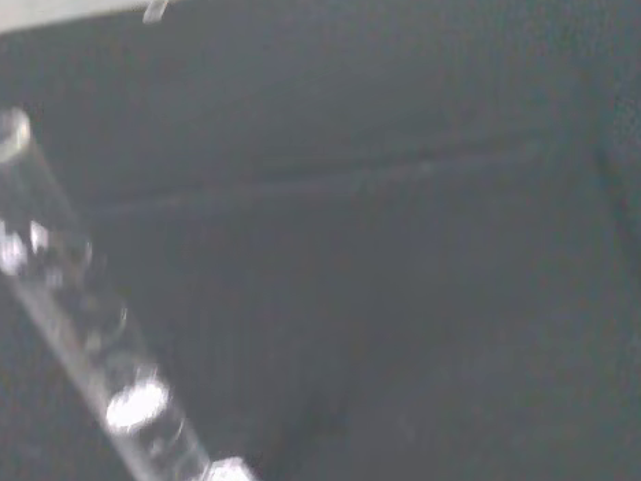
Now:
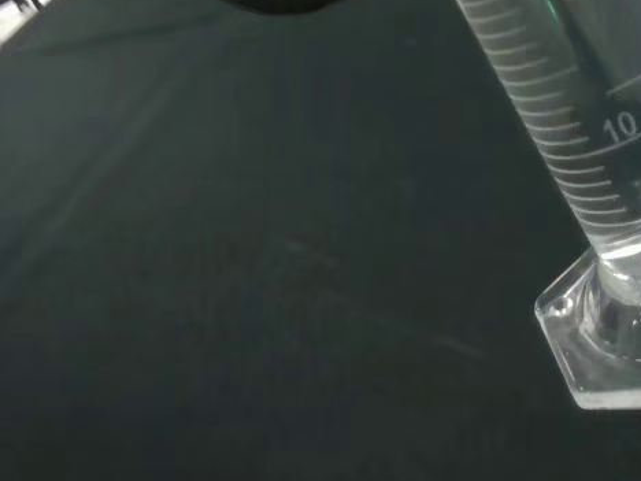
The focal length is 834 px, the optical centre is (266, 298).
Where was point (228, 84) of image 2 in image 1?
out of view
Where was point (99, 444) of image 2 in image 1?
out of view
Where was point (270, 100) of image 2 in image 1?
out of view
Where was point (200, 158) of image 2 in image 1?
out of view
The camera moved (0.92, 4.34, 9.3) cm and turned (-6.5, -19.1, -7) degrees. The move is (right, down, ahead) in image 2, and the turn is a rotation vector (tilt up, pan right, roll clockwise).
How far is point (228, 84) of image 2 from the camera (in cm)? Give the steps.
Match in image 1: out of view, so can't triangulate
Estimated depth ≈ 46.4 cm
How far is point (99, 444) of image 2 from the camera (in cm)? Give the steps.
Match in image 1: out of view, so can't triangulate
Estimated depth ≈ 30.2 cm
